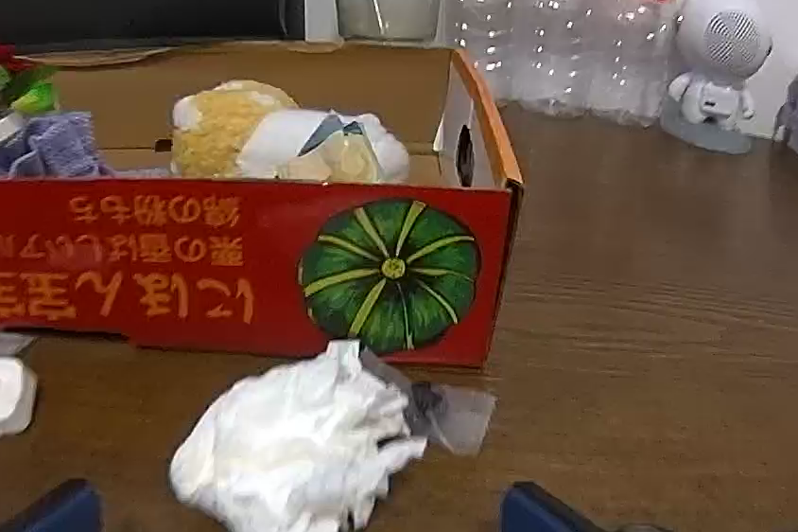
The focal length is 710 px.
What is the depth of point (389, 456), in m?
0.176
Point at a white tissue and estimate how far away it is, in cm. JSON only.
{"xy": [289, 458], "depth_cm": 17.6}
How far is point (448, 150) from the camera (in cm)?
39.6
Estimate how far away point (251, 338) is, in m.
0.255
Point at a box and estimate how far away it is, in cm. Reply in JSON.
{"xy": [247, 266], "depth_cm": 23.7}
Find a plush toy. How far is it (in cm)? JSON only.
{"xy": [242, 129], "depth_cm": 33.5}
